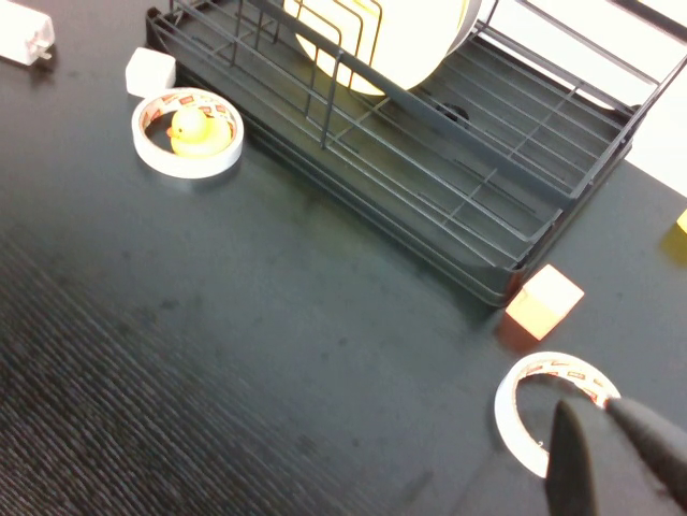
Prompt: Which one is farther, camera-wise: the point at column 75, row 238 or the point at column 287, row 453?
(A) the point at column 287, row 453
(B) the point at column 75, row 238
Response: B

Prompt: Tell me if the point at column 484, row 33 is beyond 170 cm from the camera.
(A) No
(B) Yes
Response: A

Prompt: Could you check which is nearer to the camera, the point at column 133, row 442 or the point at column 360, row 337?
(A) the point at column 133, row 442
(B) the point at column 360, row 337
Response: A

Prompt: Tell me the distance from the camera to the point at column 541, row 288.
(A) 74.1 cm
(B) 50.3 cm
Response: B

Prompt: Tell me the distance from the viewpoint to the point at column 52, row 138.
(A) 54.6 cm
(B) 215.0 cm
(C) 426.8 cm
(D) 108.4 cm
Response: A

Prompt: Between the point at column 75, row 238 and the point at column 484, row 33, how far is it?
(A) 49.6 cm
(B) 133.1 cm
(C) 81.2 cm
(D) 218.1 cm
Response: A

